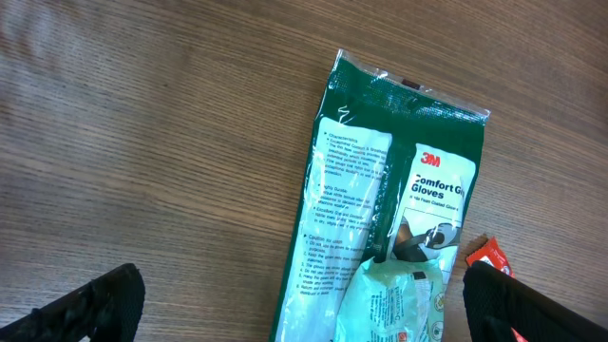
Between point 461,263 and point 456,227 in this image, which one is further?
point 461,263

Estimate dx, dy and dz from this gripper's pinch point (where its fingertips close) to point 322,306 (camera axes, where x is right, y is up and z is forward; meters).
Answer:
(0.012, -0.053, 0.102)

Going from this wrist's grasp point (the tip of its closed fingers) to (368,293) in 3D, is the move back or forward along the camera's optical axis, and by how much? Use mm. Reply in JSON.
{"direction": "forward", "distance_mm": 83}

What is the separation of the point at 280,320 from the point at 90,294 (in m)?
0.142

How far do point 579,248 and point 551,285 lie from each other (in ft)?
0.148

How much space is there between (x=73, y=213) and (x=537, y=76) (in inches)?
14.16

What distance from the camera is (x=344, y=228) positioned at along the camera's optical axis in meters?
0.201

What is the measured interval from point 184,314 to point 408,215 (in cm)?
16.1

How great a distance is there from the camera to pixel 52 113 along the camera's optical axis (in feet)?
0.563

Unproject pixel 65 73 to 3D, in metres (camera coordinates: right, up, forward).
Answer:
(-0.137, 0.056, 0.173)

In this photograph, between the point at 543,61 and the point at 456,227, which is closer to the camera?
the point at 456,227

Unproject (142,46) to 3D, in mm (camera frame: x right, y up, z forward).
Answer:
(-98, 75, 183)

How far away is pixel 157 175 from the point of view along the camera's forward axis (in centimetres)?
18.6

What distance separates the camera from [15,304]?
16.8cm

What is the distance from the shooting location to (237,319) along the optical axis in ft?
0.656

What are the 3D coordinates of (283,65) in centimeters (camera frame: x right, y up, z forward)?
(-1.5, 7.1, 20.5)

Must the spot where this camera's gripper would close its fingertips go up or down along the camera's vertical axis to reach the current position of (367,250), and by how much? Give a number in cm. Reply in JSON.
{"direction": "down", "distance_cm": 2.0}

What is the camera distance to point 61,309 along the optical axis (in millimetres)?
66

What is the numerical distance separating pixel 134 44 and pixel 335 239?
17.2 centimetres

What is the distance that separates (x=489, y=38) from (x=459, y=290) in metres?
0.239

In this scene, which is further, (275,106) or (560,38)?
(560,38)

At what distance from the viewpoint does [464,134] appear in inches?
8.91

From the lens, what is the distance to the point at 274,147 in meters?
0.205

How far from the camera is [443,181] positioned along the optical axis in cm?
22.1

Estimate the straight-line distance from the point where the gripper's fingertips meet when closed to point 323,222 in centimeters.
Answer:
10.2

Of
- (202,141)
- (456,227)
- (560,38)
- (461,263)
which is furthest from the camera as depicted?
(560,38)

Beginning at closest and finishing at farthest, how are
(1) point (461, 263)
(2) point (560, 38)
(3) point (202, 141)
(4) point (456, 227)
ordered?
(3) point (202, 141) < (4) point (456, 227) < (1) point (461, 263) < (2) point (560, 38)
